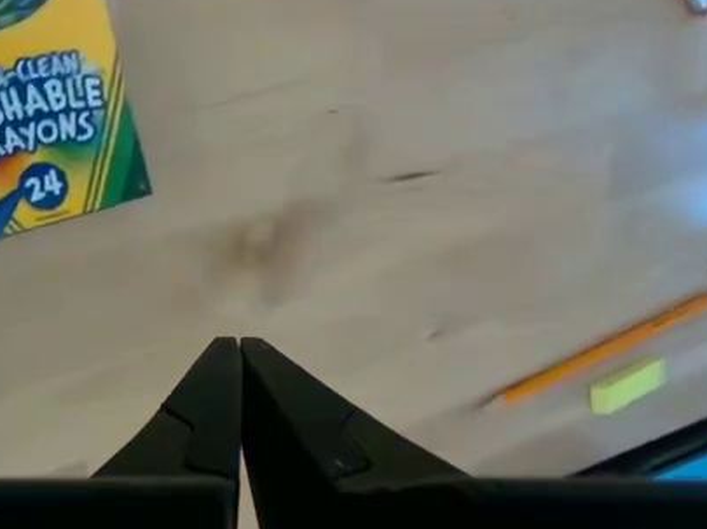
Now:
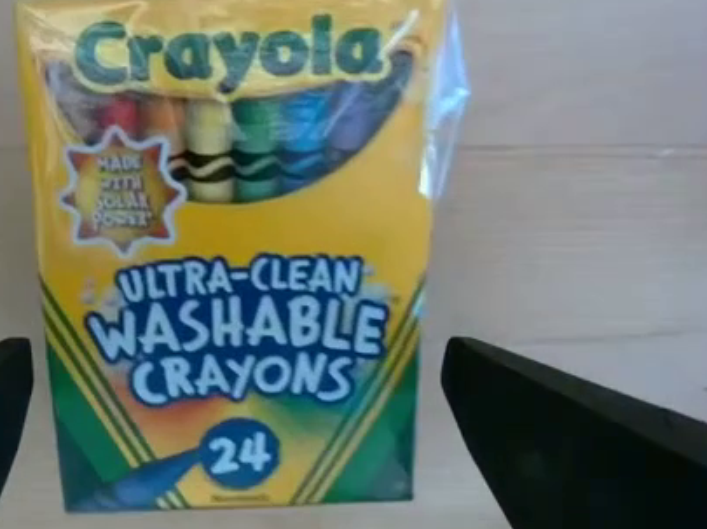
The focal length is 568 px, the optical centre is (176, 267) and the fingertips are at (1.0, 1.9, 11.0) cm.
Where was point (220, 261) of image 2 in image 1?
out of view
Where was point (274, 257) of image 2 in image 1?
[27, 59]
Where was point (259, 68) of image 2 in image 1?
out of view
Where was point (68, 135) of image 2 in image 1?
out of view
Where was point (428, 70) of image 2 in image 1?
out of view
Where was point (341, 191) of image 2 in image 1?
[53, 12]
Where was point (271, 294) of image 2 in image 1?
[32, 82]
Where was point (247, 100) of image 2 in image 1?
out of view
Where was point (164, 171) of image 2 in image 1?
out of view
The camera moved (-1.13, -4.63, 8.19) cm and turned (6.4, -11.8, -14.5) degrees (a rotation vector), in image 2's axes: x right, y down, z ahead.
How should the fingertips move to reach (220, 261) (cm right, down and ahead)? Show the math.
Same point in image 1: out of view, so can't triangulate
Depth ≈ 9.8 cm
Right of the camera = (x - centre x) · depth / focal length = (220 - 176) · 9.8 / 568 = 0.8 cm
Down from the camera = (y - centre y) · depth / focal length = (261 - 267) · 9.8 / 568 = -0.1 cm
From the fingertips = (right, down, depth) - fingertips = (0.8, -0.1, 9.8) - (1.0, 1.9, 11.0) = (-0.2, -2.0, -1.2) cm
Is that point where the fingertips would close? no
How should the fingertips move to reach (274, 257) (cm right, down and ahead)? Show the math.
Same point in image 1: (27, 59)
Lens distortion: small
With the camera's turn undone = (27, 59) rotated by (-6.4, 11.8, 14.5) degrees = (194, 117)
Shift in y = 117 - 257 = -140 px
Pixels from centre = 117 - 267 = -150 px
Depth = (focal length · move down - pixels from centre · move ahead) / shift = (568 · (-4.63) - (-150) · 8.19) / (-140) = (-2629.84 - (-1228.5)) / (-140) = -1401.34 / (-140) = 10.0 cm
Right of the camera = (x - centre x) · depth / focal length = (274 - 176) · 10.0 / 568 = 1.7 cm
Down from the camera = (y - centre y) · depth / focal length = (257 - 267) · 10.0 / 568 = -0.2 cm
From the fingertips = (right, down, depth) - fingertips = (1.7, -0.2, 10.0) - (1.0, 1.9, 11.0) = (0.7, -2.1, -1.0) cm
Is that point where the fingertips would close? no
